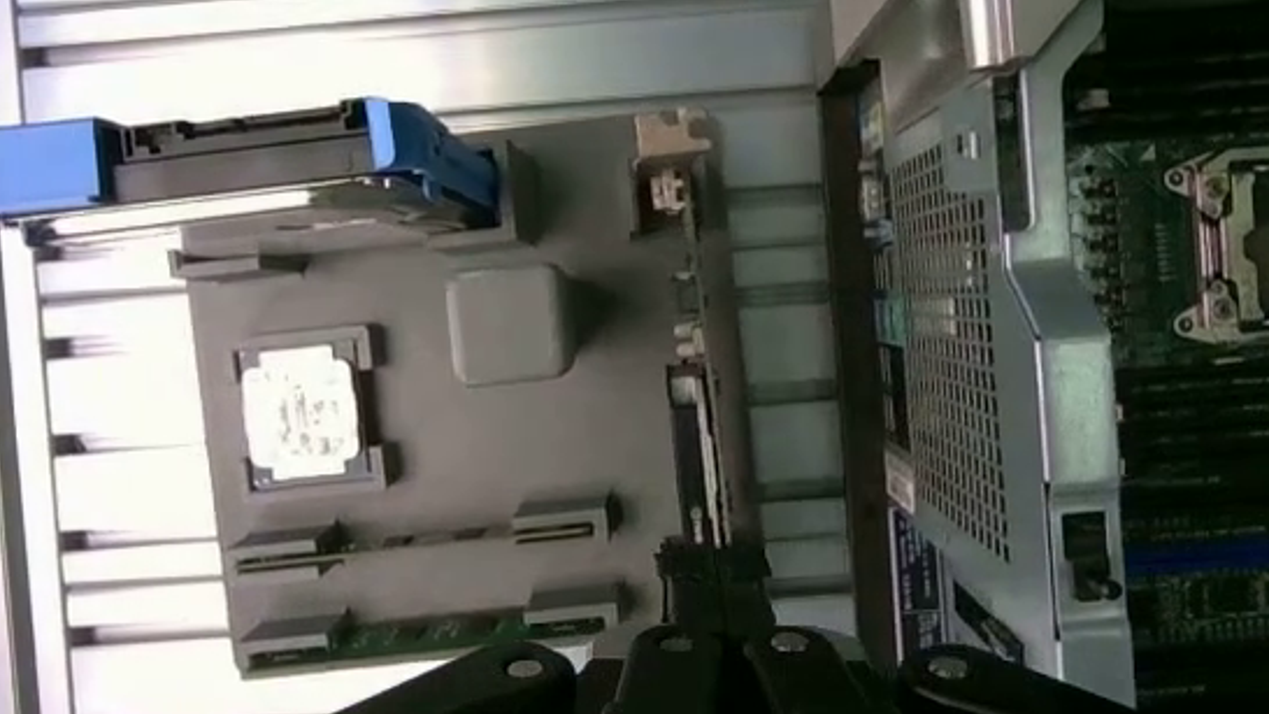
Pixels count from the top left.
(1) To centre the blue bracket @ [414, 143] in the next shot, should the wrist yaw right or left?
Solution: left
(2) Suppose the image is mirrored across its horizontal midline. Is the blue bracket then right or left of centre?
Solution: left
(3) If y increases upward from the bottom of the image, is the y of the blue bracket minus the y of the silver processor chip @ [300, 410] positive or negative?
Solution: positive
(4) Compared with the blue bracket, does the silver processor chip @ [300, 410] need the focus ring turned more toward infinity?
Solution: yes
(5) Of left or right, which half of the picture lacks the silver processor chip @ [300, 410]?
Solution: right
